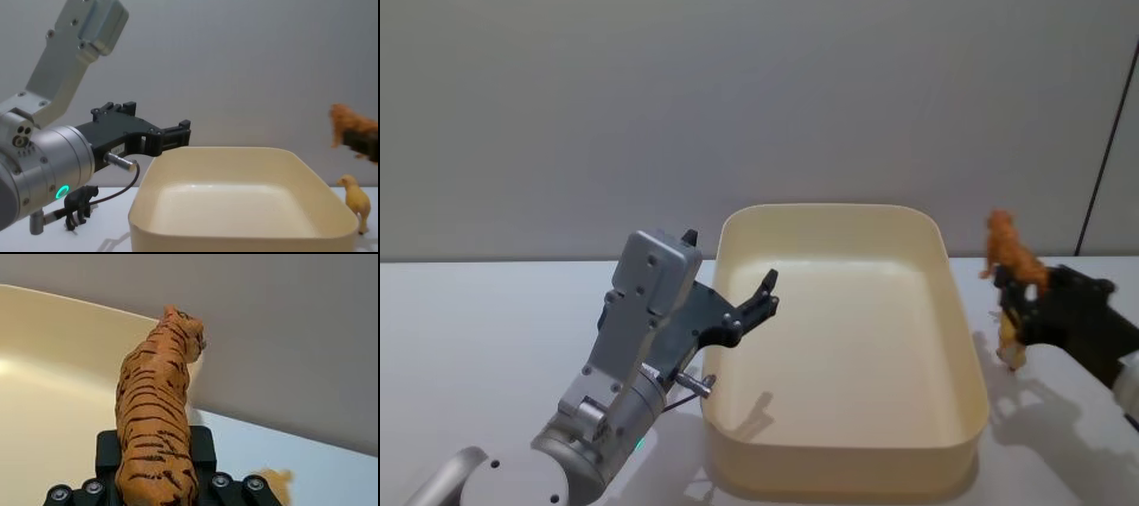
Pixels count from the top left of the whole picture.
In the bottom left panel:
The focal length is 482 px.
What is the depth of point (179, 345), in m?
0.175
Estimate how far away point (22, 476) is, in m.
0.350
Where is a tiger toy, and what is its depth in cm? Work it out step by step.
Position in the image: (159, 417)
Edges: (116, 423), (189, 427)
Span in pixels = sqrt((189 - 116)^2 + (427 - 423)^2) = 73 px
Actual span: about 2.4 cm
Distance = focal length * actual span / span in pixels = 482 * 2.4 / 73 = 15.8 cm
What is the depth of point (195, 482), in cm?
15.0
